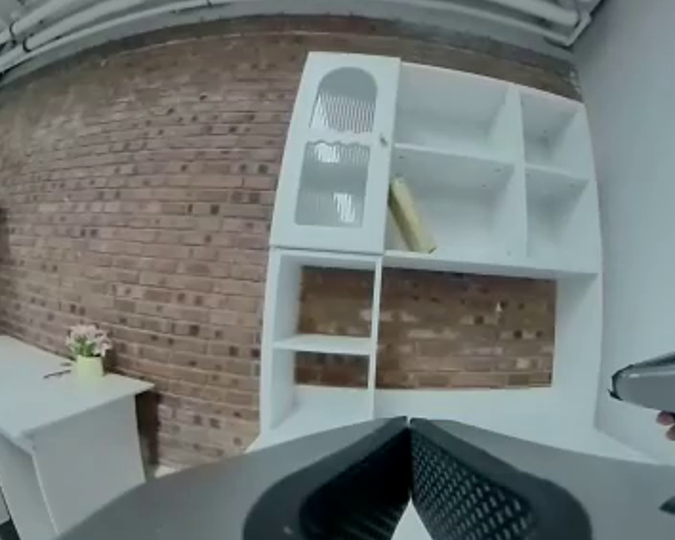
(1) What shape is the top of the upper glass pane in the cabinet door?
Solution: A rounded arch
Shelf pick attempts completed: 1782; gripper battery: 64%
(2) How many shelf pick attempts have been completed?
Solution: 1782 attempts
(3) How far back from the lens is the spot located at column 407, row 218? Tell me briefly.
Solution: 77.5 cm, roughly.
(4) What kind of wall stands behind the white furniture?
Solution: The wall behind the furniture is made of reddish-brown brick.
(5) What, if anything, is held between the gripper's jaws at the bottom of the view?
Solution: The gripper isn't visibly holding anything.
